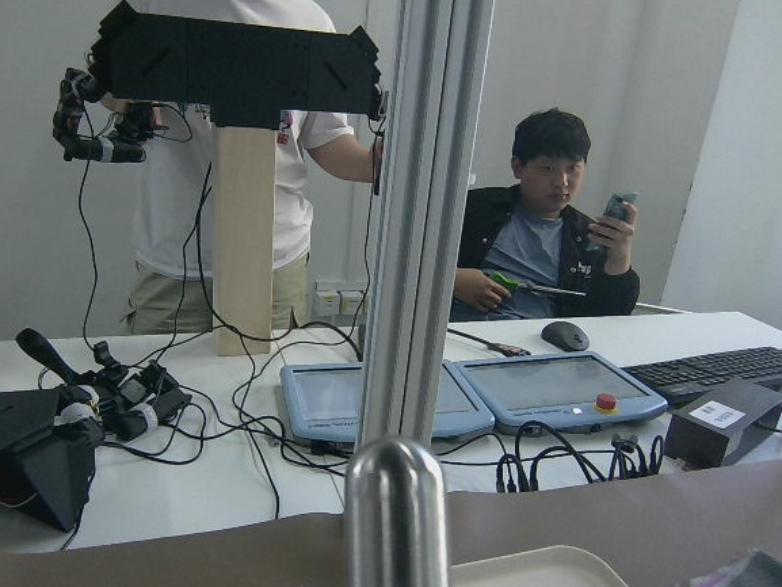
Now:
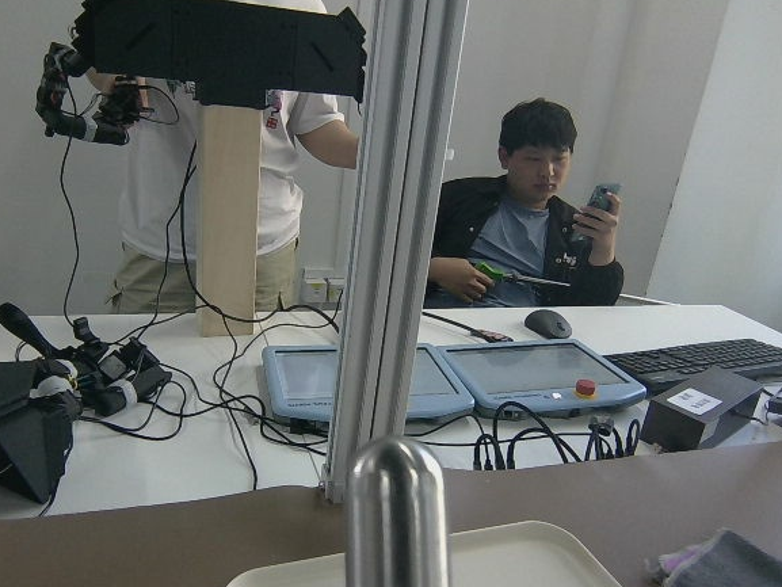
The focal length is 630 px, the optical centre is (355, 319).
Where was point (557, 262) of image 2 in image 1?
[572, 271]
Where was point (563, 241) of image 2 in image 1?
[576, 250]
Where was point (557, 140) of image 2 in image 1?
[572, 150]
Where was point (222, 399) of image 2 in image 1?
[242, 420]
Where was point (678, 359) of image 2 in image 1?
[698, 370]
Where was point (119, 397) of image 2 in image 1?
[140, 422]
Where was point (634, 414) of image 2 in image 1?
[657, 428]
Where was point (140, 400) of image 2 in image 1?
[160, 424]
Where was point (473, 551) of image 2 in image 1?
[501, 578]
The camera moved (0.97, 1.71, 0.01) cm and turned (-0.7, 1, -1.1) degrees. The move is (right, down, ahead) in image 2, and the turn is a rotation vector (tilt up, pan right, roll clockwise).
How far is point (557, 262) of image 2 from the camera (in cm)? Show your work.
Same point in image 1: (572, 271)
Lens distortion: small
Corrected for the turn = (572, 271) rotated by (0.7, -1, 1.1) degrees = (561, 268)
Disparity in y = 268 − 262 = 6 px, too small to triangulate
Depth by eye ≈ 171.6 cm
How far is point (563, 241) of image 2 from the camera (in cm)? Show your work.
Same point in image 1: (576, 250)
Lens distortion: small
Corrected for the turn = (576, 250) rotated by (0.7, -1, 1.1) degrees = (565, 247)
Disparity in y = 247 − 241 = 6 px, too small to triangulate
Depth by eye ≈ 171.0 cm
